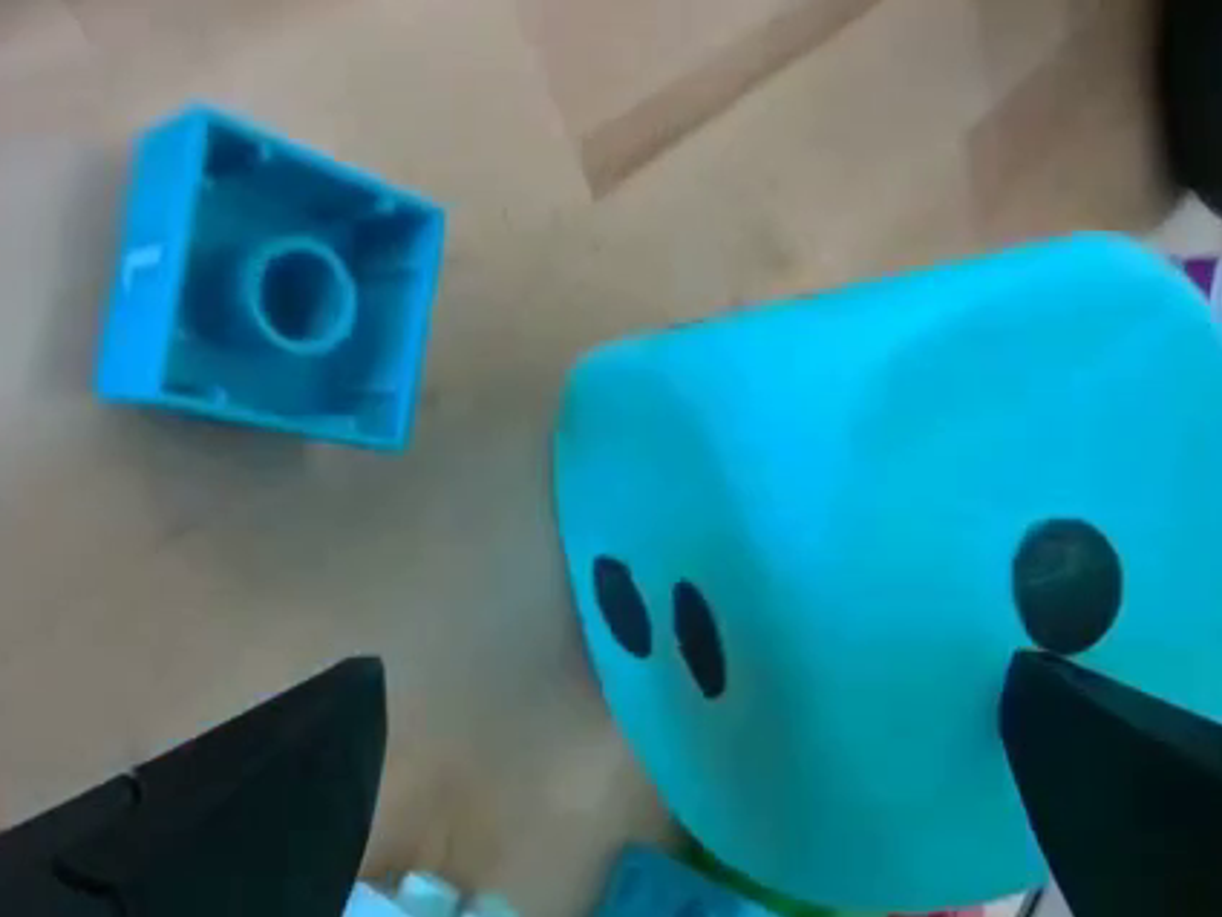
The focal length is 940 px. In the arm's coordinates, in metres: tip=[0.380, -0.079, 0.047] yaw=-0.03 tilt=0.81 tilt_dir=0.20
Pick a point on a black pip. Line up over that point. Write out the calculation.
Black pip: pixel (1070, 586)
Spot straight below the gripper: (423, 600)
Error right in the picture ~ 0.037 m
Error up in the picture ~ 0.010 m
Picture right, in the arm's axes = (cos(yaw), sin(yaw)) = (cos(-0.03), sin(-0.03)) = (1.000, -0.030)
Picture up, in the arm's axes = (-sin(yaw), cos(yaw)) = (0.030, 1.000)
Move = error right * picture right + error up * picture up = 0.037 * (1.000, -0.030) + 0.010 * (0.030, 1.000) = (0.037, 0.009) m
Goal = tip + move = (0.380, -0.079) + (0.037, 0.009) = (0.417, -0.070) m
Length of the move = sqrt(0.037**2 + 0.009**2) = 0.038 m
Lined up before moving (within 0.02 m)? 0.038 >= 0.02, so no
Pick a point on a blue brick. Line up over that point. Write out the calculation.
Blue brick: pixel (272, 278)
Spot straight below the gripper: (423, 600)
Error right in the picture ~ -0.031 m
Error up in the picture ~ 0.047 m
Picture right, in the arm's axes = (cos(yaw), sin(yaw)) = (cos(-0.03), sin(-0.03)) = (1.000, -0.030)
Picture up, in the arm's axes = (-sin(yaw), cos(yaw)) = (0.030, 1.000)
Move = error right * picture right + error up * picture up = -0.031 * (1.000, -0.030) + 0.047 * (0.030, 1.000) = (-0.030, 0.048) m
Goal = tip + move = (0.380, -0.079) + (-0.030, 0.048) = (0.350, -0.031) m
Length of the move = sqrt((-0.030)**2 + 0.048**2) = 0.057 m
Lined up before moving (within 0.02 m)? 0.057 >= 0.02, so no
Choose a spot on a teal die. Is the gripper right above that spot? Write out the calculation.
Teal die: pixel (929, 581)
Spot straight below the gripper: (423, 600)
Error right in the picture ~ 0.018 m
Error up in the picture ~ 0.013 m
Picture right, in the arm's axes = (cos(yaw), sin(yaw)) = (cos(-0.03), sin(-0.03)) = (1.000, -0.030)
Picture up, in the arm's axes = (-sin(yaw), cos(yaw)) = (0.030, 1.000)
Move = error right * picture right + error up * picture up = 0.018 * (1.000, -0.030) + 0.013 * (0.030, 1.000) = (0.018, 0.012) m
Goal = tip + move = (0.380, -0.079) + (0.018, 0.012) = (0.398, -0.067) m
Length of the move = sqrt(0.018**2 + 0.012**2) = 0.022 m
Lined up (within 0.02 m)? 0.022 >= 0.02, so no
